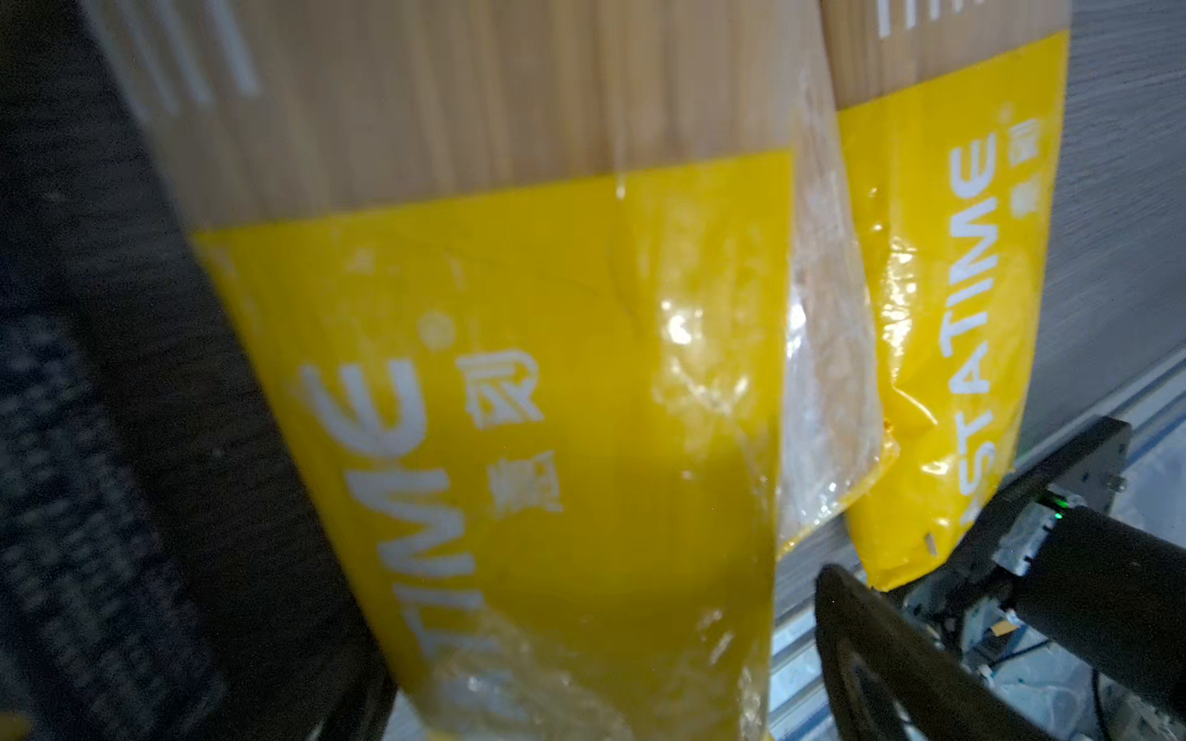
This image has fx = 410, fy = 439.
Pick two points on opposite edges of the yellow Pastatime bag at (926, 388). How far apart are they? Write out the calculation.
Real size ≈ 13.9 cm
Edges: (909, 580), (955, 72)
Apparent size = √((955 - 909)² + (580 - 72)²) = 510 px
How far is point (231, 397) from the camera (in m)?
0.072
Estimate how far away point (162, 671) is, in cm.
7.4
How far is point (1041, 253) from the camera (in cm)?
11.8
